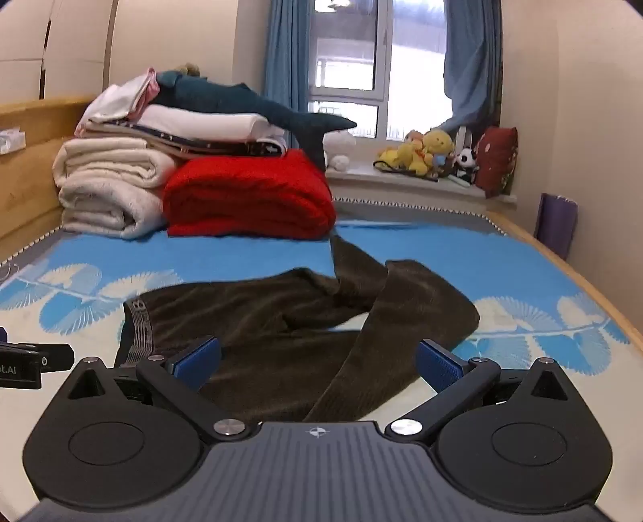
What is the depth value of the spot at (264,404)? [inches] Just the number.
16.0
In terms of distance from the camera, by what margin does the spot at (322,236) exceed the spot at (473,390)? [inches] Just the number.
37.2
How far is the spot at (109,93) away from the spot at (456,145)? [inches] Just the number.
73.1
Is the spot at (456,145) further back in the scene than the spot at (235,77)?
yes
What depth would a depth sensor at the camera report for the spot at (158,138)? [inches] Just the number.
35.1
